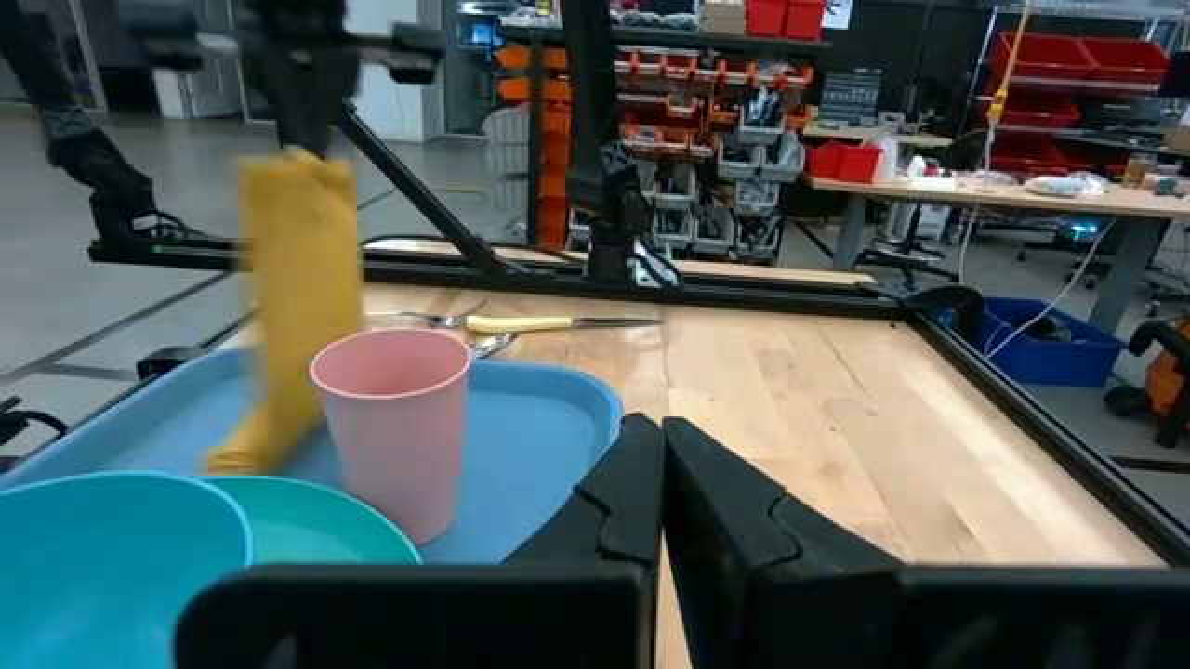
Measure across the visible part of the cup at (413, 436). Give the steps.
Real size ~ 6.8 cm
Edges: (331, 436), (462, 436)
Size in pixels = 462 - 331 = 131 px
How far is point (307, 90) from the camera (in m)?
0.386
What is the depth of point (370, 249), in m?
0.796
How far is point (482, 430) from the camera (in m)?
0.470
